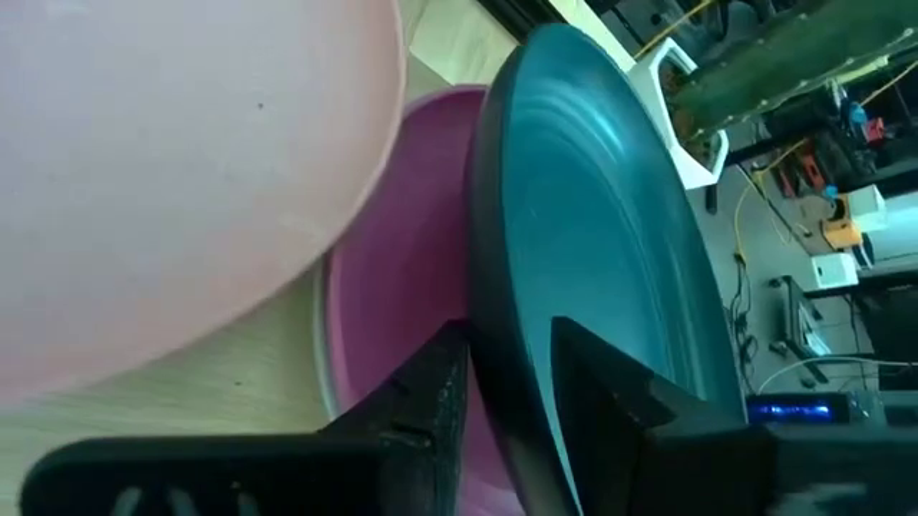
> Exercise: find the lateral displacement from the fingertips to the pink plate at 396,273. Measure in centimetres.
It comes to 3.3 cm to the left.
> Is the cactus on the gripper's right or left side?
Right for the cactus.
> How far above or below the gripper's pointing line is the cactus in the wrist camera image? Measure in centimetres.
Should be 9.0 cm up.
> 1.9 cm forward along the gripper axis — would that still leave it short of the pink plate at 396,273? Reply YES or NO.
YES
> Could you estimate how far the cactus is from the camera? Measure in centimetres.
33.9 cm, roughly.
